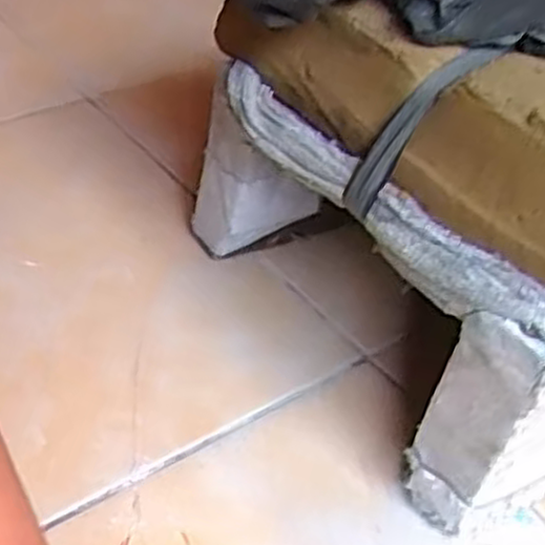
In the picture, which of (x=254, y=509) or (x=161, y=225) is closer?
(x=254, y=509)

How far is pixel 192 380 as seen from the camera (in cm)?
53.3

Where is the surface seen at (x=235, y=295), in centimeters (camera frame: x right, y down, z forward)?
(-3.0, 1.9, 61.3)

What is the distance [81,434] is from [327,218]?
277 millimetres

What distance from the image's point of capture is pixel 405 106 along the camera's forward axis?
440 mm

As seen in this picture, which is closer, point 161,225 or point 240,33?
point 240,33

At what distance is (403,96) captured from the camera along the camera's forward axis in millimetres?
440

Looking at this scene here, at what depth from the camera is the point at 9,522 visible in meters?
0.197

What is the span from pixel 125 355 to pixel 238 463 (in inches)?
4.47

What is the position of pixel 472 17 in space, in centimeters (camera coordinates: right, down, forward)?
(10.0, -13.0, 43.2)

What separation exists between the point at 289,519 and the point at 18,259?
0.963 feet

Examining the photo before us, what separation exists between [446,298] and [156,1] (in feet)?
2.808

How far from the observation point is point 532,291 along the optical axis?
0.396 metres

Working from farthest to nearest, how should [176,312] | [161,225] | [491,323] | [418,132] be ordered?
[161,225] > [176,312] > [418,132] > [491,323]

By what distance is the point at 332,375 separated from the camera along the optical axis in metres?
0.568

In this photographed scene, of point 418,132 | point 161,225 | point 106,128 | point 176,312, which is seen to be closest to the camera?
point 418,132

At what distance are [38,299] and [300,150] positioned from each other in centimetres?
22.5

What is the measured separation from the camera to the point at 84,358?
527 millimetres

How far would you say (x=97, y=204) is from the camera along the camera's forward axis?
2.227 ft

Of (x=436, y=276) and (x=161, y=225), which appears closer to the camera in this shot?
(x=436, y=276)

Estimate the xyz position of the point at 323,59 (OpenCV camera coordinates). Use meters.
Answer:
(0.028, -0.125, 0.479)

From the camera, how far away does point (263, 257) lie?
0.637 metres

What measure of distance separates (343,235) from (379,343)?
4.11 inches
